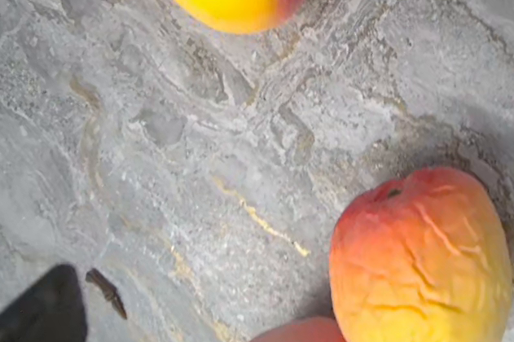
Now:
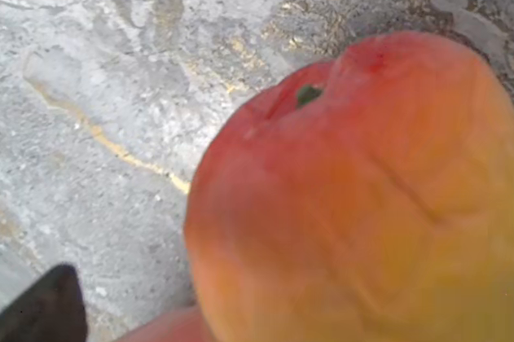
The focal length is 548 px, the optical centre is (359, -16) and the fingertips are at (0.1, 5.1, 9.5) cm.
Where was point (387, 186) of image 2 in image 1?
[435, 235]
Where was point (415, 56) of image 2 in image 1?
[451, 179]
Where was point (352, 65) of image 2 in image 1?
[417, 179]
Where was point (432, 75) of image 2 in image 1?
[460, 190]
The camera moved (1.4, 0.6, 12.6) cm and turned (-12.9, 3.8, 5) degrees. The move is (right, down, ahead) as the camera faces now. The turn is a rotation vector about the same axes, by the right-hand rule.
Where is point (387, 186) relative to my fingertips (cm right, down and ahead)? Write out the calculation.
In image 1: (435, 235)
Lens distortion: small, but non-square pixels can throw off triangulation
Depth: about 8.3 cm
Right of the camera: about 0.4 cm
Down from the camera: about 2.8 cm
Offset = (right, down, depth) - fingertips = (0.4, 2.8, 8.3) - (0.1, 5.1, 9.5) = (0.3, -2.3, -1.2) cm
If I closed now, would that point be between the fingertips? no
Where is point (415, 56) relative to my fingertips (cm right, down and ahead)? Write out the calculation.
In image 1: (451, 179)
Lens distortion: small, but non-square pixels can throw off triangulation
Depth: about 10.2 cm
Right of the camera = (x - centre x) * depth / focal length = (415 - 359) * 10.2 / 548 = 1.0 cm
Down from the camera = (y - centre y) * depth / focal length = (56 - (-16)) * 10.2 / 548 = 1.3 cm
Offset = (right, down, depth) - fingertips = (1.0, 1.3, 10.2) - (0.1, 5.1, 9.5) = (0.9, -3.8, 0.7) cm
If I closed now, would that point be between the fingertips? no
